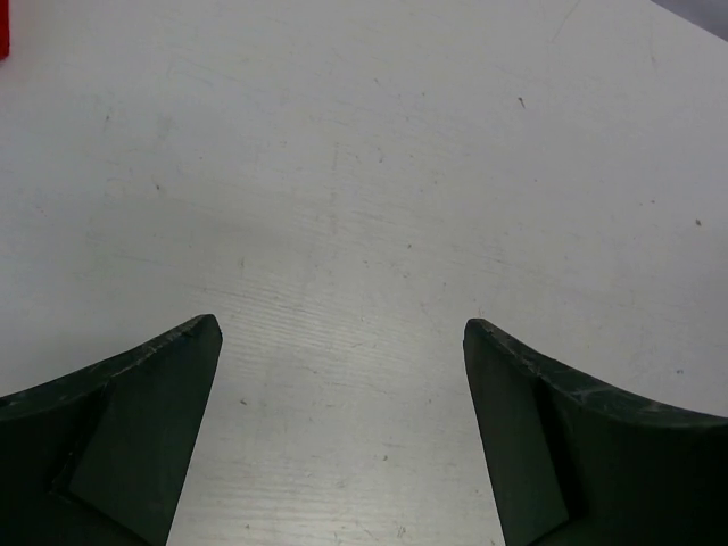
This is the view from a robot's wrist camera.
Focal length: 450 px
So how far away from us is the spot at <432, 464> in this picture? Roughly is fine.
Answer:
about 28 cm
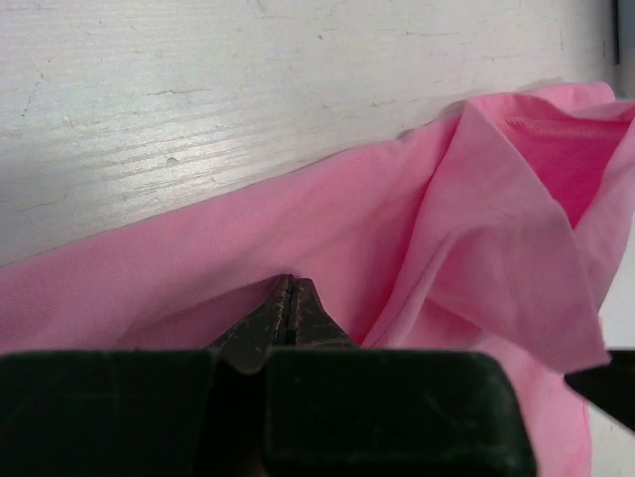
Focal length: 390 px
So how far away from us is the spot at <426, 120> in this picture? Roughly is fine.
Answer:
about 19 cm
